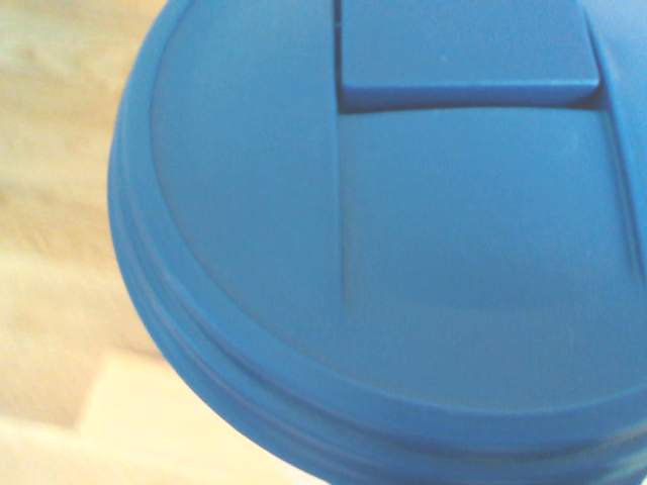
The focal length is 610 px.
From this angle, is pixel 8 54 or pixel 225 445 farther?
pixel 8 54

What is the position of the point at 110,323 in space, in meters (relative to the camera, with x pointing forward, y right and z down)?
(0.369, -0.128, 0.052)

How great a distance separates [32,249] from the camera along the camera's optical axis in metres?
0.385

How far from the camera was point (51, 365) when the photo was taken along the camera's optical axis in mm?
354

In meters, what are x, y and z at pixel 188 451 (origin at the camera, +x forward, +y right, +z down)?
(0.342, -0.075, 0.119)

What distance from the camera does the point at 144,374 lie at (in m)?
0.358

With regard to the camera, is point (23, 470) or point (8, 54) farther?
point (8, 54)

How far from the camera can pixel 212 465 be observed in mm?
341

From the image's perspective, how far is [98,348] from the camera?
1.186 ft

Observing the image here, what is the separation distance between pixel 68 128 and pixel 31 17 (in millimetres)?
110

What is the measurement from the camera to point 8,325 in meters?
0.361

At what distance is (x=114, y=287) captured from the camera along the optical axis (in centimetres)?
38.0

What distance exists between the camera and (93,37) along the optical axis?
0.467 metres

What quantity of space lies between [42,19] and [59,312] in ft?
0.787

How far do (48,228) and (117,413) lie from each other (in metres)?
0.129

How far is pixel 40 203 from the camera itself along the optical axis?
1.313ft

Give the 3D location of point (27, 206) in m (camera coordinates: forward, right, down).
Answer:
(0.398, -0.191, -0.019)

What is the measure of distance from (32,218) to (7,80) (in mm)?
117

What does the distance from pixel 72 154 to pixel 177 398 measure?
18.4 centimetres

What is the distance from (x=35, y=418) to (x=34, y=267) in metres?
0.093

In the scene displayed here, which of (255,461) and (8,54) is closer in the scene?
(255,461)
